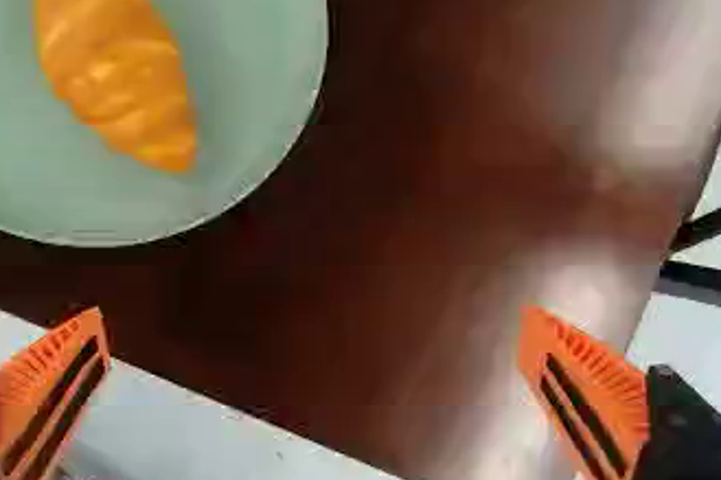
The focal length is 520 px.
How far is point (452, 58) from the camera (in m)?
0.345
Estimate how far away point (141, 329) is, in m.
0.306
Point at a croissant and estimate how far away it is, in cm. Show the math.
Location: (108, 53)
Edges: (59, 97), (156, 11)
Span in the image = sqrt((156 - 59)**2 + (97 - 11)**2) = 130 px
Real span ~ 6.6 cm
Distance from the camera = focal length * real span / span in the image = 520 * 6.6 / 130 = 26.4 cm
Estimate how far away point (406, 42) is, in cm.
34.0
